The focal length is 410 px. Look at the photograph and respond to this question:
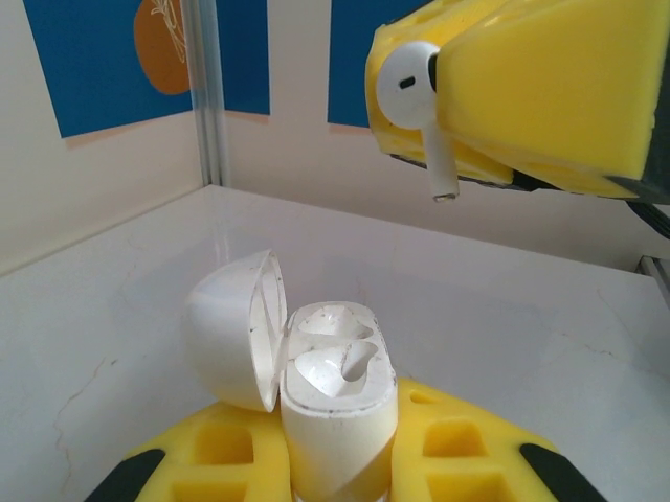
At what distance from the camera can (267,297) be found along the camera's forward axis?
0.08 meters

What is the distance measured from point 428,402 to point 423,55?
2.45 inches

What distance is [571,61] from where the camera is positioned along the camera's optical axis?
66 millimetres

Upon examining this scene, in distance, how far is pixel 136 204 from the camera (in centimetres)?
66.6

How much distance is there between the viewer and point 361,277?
497 millimetres

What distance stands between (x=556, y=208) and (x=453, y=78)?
607 mm

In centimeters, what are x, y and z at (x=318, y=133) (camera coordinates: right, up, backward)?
(-2.9, 19.9, -69.8)

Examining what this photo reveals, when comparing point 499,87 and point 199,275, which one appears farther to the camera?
point 199,275

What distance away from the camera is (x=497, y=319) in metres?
0.43

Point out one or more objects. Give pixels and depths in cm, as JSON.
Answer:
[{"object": "open charging case", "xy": [337, 382], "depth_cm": 7.0}]

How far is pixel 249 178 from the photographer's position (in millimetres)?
795

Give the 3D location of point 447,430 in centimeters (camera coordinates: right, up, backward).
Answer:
(1.9, -3.1, -6.9)

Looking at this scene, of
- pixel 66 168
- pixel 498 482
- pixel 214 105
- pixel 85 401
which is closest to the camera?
pixel 498 482

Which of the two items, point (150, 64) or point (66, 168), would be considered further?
point (150, 64)

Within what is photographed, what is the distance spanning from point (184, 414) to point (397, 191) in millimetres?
484

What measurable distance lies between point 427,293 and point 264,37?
496 mm

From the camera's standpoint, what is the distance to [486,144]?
7.5cm

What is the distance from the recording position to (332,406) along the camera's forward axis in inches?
2.45
